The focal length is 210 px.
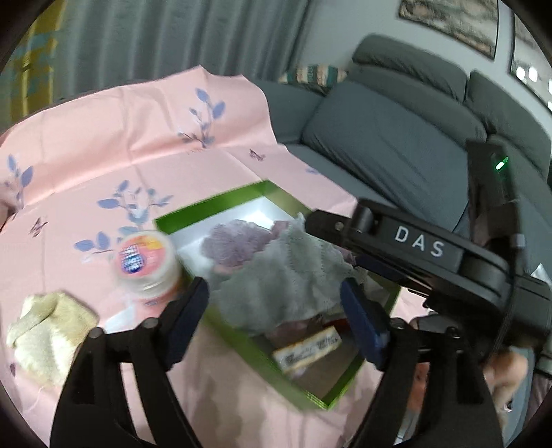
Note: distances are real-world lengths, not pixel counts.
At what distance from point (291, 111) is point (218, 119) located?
0.329 metres

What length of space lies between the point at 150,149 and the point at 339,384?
0.592 m

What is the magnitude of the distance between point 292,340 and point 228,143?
0.551m

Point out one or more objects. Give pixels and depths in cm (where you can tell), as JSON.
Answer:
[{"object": "pink leaf-print sheet", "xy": [103, 155], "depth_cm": 36.5}, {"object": "round white-lidded tub", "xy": [144, 262], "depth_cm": 14.4}, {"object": "cream knitted cloth", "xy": [44, 334]}, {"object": "fluffy grey-green cloth", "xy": [276, 279], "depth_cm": 17.0}]

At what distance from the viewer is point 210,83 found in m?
0.484

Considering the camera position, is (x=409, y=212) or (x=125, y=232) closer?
(x=125, y=232)

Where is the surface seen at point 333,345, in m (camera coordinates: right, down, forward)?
(0.054, 0.115, 0.174)

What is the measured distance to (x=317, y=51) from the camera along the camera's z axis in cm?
96.9

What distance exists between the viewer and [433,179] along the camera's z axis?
525mm

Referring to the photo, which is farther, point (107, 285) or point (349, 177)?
point (349, 177)

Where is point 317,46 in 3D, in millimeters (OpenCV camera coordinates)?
(258, -1120, 946)

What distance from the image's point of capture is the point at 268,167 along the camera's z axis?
1.756 ft

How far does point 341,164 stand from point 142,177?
61.2cm

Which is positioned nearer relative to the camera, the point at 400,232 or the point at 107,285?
the point at 400,232

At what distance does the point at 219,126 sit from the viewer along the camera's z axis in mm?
534

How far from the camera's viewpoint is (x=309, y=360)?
0.159 meters

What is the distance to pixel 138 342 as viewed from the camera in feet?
0.176

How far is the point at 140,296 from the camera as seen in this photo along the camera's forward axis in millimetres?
138
